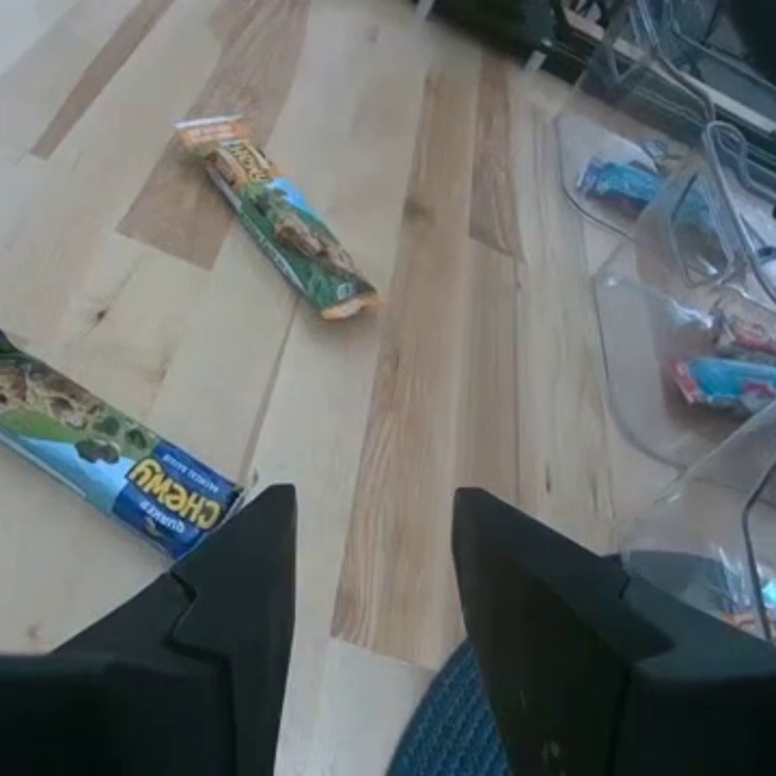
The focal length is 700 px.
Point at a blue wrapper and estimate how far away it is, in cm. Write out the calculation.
Position in the image: (132, 473)
Opposite edges: (43, 469), (92, 396)
Apparent size = sqrt((92 - 43)^2 + (469 - 396)^2) = 88 px
Actual size: about 3.0 cm
Depth = focal length * actual size / apparent size = 700 * 3.0 / 88 = 23.9 cm
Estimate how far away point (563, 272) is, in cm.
44.3
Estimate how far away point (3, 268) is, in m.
0.284
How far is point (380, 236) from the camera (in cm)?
39.2
